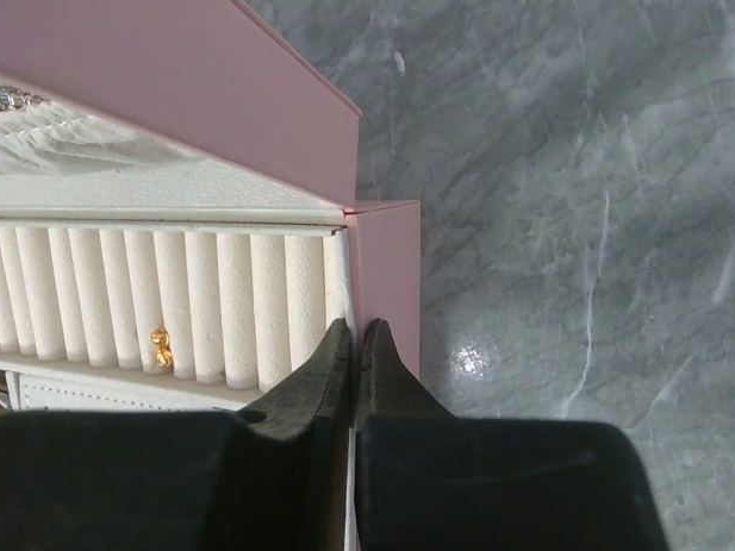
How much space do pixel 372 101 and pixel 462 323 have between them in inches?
4.12

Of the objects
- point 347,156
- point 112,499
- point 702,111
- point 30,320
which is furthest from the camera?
point 30,320

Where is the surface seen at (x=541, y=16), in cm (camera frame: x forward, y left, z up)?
(17.4, -6.6, 9.8)

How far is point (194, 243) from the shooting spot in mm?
187

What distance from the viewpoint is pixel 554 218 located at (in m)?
0.186

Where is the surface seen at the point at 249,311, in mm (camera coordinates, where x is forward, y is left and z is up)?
(183, 46, -14)

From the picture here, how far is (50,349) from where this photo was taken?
8.49 inches

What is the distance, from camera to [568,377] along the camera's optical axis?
0.642 feet

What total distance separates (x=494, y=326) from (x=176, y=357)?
137mm

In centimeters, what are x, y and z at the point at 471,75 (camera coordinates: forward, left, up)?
(18.6, -4.2, 8.0)

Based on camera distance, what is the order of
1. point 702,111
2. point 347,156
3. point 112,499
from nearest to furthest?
1. point 112,499
2. point 347,156
3. point 702,111

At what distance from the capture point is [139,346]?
0.207 metres

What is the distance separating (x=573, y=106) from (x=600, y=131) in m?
0.014

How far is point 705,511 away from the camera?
187mm

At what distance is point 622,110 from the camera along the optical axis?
0.171 m

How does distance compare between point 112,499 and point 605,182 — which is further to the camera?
point 605,182

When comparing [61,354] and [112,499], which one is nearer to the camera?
[112,499]

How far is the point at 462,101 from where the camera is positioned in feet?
0.621

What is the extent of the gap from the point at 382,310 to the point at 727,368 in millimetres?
137

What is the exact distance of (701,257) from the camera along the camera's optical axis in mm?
171

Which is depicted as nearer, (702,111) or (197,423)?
(197,423)

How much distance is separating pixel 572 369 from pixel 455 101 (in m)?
0.122

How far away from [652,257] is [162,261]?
0.195 m
